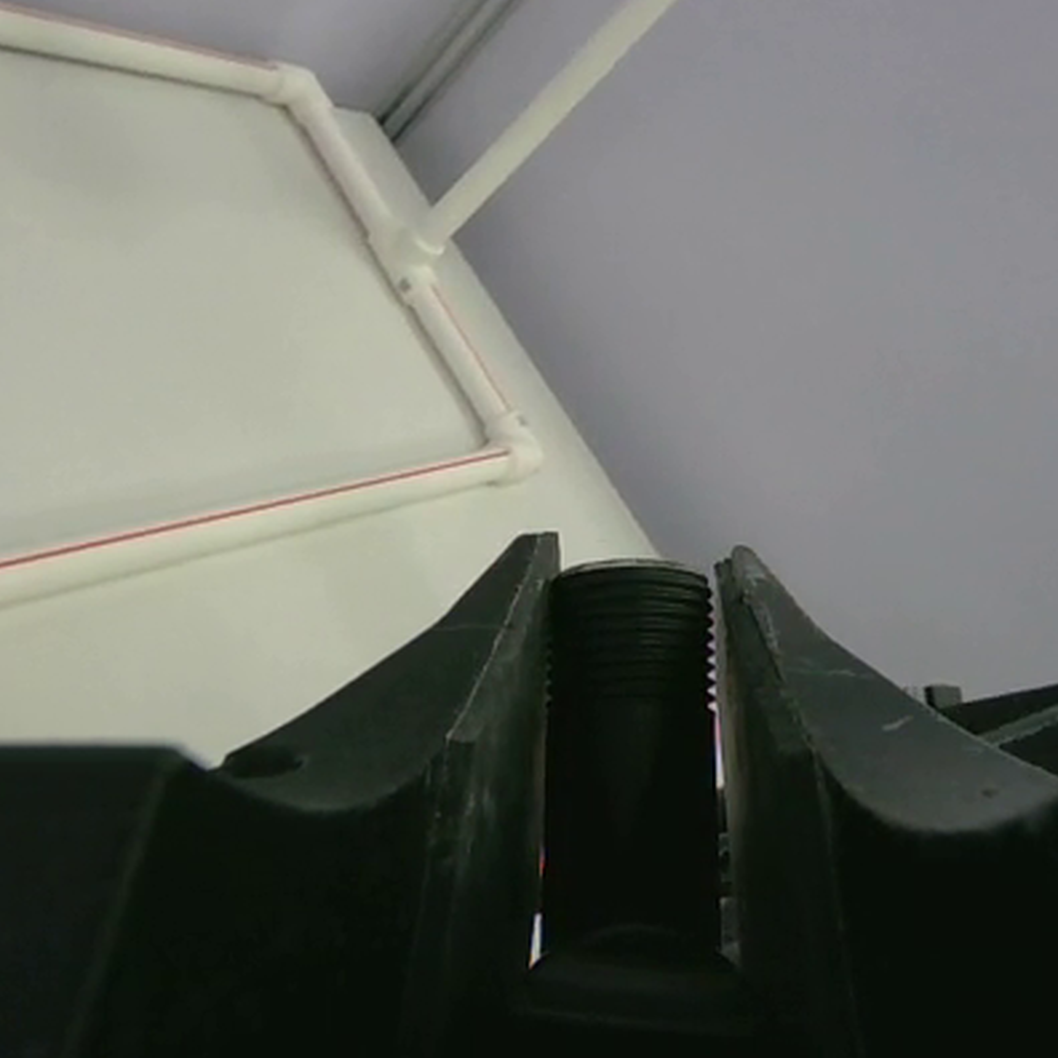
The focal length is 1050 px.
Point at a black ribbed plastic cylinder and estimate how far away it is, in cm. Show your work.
Pixel: (629, 768)
Endpoints: (630, 562), (630, 925)
Apparent span = 925 - 562 = 363 px
Physical span ≈ 4.2 cm
Depth = focal length * physical span / apparent span = 1050 * 4.2 / 363 = 12.1 cm
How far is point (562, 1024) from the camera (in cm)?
8.5
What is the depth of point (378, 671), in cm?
9.7
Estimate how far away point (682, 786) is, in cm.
12.1
